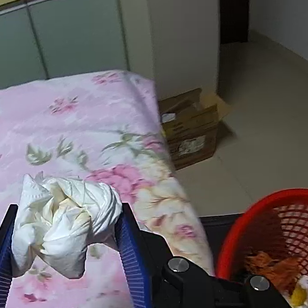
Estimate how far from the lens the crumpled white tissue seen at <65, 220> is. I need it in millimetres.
Approximately 98 millimetres.
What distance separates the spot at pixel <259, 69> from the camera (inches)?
The camera is 73.1 inches from the spot at pixel <259, 69>.
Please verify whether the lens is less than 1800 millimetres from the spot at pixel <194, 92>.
yes
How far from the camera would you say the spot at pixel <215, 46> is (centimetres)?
It's 109.8 centimetres away.
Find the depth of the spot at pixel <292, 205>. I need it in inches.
The camera is 11.6 inches from the spot at pixel <292, 205>.
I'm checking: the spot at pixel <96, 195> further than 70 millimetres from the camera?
yes
